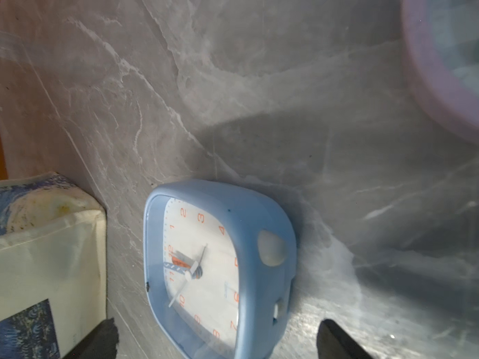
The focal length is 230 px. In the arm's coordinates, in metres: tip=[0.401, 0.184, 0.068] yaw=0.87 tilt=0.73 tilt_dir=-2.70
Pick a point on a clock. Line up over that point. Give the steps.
Clock: pixel (214, 281)
Spot straight below the gripper: (276, 280)
Error right in the picture ≈ -0.018 m
Error up in the picture ≈ 0.007 m
Picture right, in the arm's axes = (cos(yaw), sin(yaw)) = (cos(0.87), sin(0.87)) = (0.645, 0.764)
Picture up, in the arm's axes = (-sin(yaw), cos(yaw)) = (-0.764, 0.645)
Move = error right × picture right + error up × picture up = -0.018 × (0.645, 0.764) + 0.007 × (-0.764, 0.645) = (-0.017, -0.009) m
New position = tip + move = (0.401, 0.184) + (-0.017, -0.009) = (0.384, 0.175) m
Distance to move = √((-0.017)² + (-0.009)²) = 0.019 m
Already lined up (within 0.02 m)? 0.019 < 0.02, so yes
